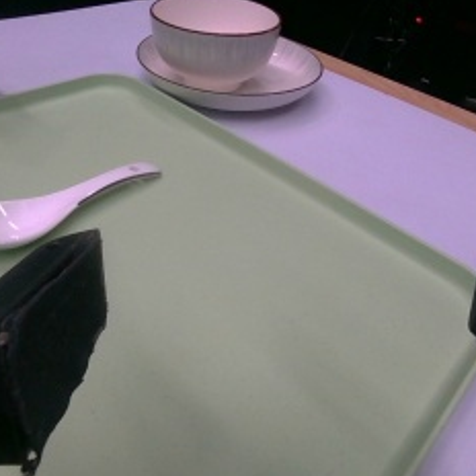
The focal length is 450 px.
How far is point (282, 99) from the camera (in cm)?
39.0
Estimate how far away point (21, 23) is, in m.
0.517
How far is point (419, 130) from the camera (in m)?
0.423
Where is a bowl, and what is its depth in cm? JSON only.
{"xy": [224, 40], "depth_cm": 35.4}
